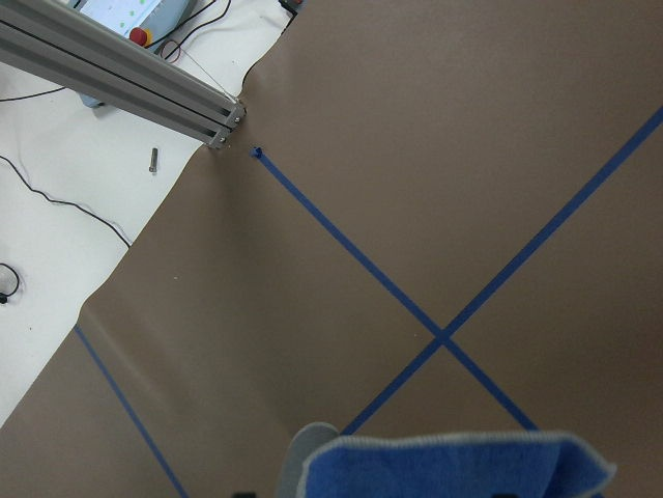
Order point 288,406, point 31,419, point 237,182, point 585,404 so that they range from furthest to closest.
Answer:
point 31,419, point 237,182, point 288,406, point 585,404

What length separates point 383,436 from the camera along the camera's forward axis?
527 mm

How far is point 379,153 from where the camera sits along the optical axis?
0.548m

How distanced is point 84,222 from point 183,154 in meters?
0.260

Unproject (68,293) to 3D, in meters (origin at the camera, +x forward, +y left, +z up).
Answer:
(0.907, 0.500, -0.086)

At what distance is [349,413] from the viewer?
0.545 meters

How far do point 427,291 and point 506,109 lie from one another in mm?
205

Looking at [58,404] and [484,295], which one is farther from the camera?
[58,404]

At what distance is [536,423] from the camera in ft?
1.524

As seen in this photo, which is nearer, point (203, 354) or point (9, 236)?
point (203, 354)

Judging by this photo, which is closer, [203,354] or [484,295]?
[484,295]

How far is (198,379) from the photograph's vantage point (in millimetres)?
636

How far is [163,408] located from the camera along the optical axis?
65.8 centimetres

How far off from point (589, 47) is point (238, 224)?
437 mm

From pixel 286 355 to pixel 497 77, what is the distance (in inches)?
15.46

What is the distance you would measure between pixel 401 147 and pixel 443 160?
5.1 centimetres

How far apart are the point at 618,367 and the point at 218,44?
72.3cm

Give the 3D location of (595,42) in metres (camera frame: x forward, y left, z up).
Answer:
(0.462, -0.254, 0.199)

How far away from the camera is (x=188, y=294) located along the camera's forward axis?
652 mm

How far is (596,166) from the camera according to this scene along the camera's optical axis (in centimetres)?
45.6

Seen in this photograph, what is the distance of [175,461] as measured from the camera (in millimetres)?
644

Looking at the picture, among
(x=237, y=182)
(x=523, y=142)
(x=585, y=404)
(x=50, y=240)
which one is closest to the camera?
(x=585, y=404)

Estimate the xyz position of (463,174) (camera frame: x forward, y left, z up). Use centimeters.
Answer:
(50.8, -13.9, 7.7)
